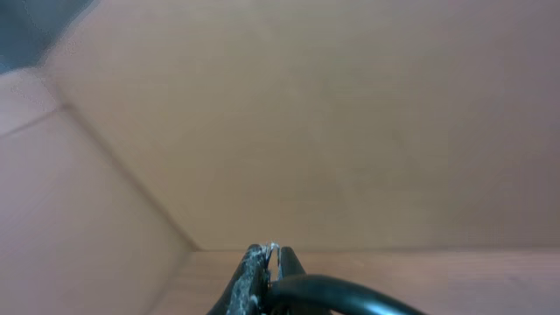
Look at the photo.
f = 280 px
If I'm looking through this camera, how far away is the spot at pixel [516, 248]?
51.1 cm
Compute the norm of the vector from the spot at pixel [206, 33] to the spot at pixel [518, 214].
61.2 cm
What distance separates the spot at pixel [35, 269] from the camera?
74.7 cm
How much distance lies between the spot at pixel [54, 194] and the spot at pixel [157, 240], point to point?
35.1 cm
